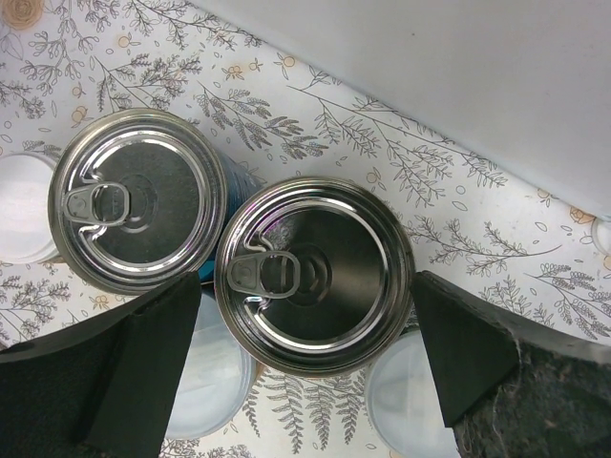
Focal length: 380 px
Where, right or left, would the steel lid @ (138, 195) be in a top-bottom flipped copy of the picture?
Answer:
left
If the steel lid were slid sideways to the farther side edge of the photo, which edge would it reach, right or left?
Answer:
right
